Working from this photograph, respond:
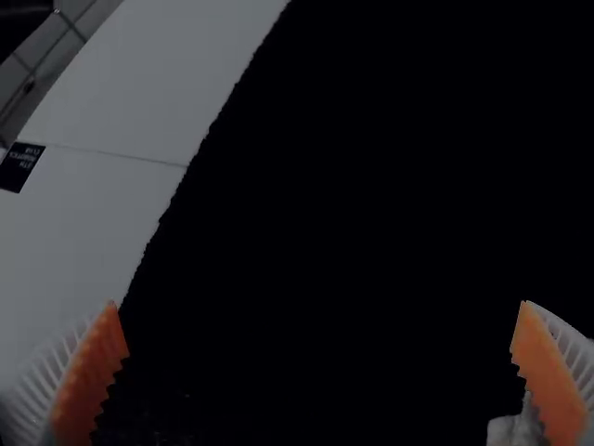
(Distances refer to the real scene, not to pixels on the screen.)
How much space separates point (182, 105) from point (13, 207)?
16.5 centimetres

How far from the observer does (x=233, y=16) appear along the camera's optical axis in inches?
16.98

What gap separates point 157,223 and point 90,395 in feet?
0.749

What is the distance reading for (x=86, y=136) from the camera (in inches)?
14.54

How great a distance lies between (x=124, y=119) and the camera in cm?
37.4

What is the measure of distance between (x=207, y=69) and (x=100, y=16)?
185.1 centimetres

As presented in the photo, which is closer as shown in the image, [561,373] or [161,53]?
[561,373]

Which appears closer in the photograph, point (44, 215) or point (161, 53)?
point (44, 215)

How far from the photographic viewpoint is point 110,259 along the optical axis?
30.8 centimetres

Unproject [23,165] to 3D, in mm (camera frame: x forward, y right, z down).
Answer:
(361, -256, -56)

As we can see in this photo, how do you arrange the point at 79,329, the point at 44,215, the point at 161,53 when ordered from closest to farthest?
the point at 79,329
the point at 44,215
the point at 161,53

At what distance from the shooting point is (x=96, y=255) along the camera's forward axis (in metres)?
0.311

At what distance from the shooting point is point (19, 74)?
1538 mm

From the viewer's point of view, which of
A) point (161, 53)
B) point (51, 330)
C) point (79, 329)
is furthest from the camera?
point (161, 53)

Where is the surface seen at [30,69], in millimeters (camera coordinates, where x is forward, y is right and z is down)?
(1604, -1168, -647)

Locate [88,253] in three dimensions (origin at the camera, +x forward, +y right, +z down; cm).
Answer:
(31.2, -15.9, 1.4)

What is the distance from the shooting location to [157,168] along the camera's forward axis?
1.123ft

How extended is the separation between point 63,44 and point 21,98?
31.9 cm

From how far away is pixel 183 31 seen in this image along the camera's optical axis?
429 millimetres

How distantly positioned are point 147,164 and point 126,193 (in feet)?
0.087

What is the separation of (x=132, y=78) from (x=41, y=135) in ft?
0.321

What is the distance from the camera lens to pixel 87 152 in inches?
14.14

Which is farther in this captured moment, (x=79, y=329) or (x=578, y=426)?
(x=79, y=329)
